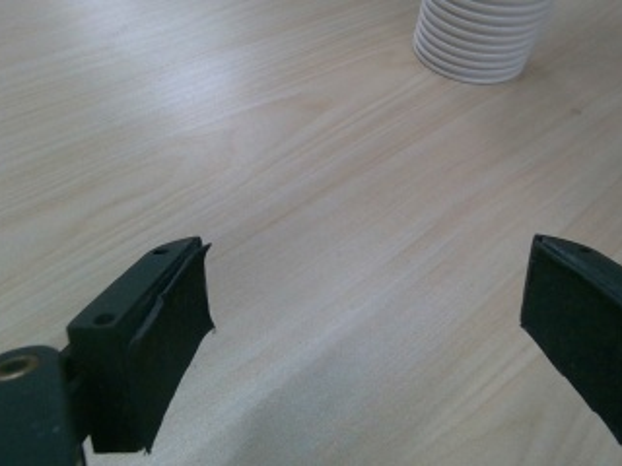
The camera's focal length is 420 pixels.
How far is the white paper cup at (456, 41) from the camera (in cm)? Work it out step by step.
Actual span ≈ 6.8 cm
Opposite edges: (414, 41), (533, 41)
Span in pixels = 533 - 414 = 119 px
Depth = focal length · actual span / span in pixels = 420 · 6.8 / 119 = 24.0 cm
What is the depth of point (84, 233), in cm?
18.0
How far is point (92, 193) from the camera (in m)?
0.193
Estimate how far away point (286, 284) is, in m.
0.171
